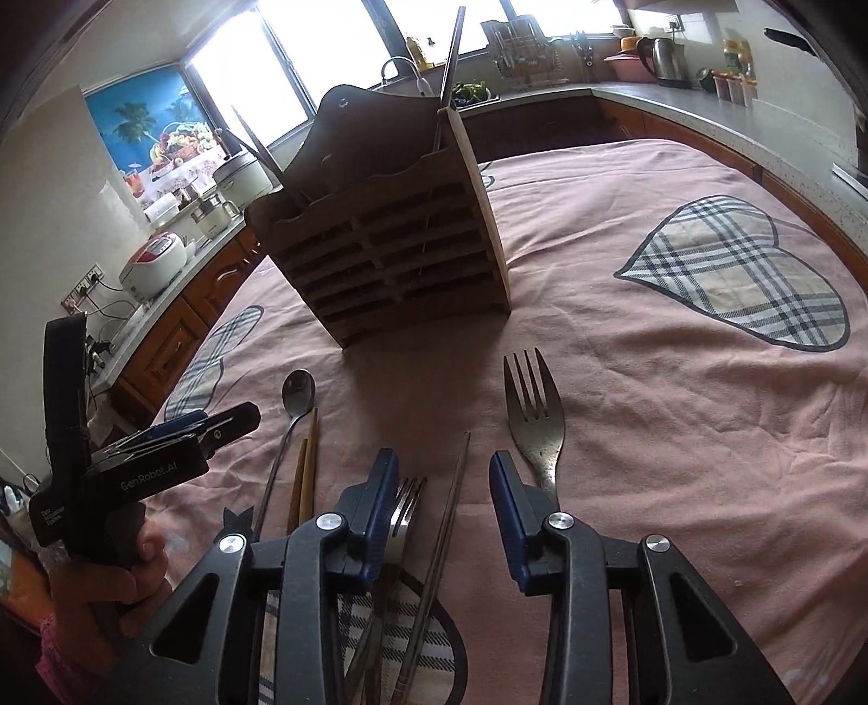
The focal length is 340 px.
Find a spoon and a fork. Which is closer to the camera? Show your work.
Spoon: at (298, 393), depth ≈ 23.6 cm
Fork: at (534, 418), depth ≈ 16.2 cm
Depths: 16.2 < 23.6
Closer to the camera: fork
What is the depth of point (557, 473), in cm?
14.0
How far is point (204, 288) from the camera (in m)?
0.962
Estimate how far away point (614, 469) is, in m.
0.129
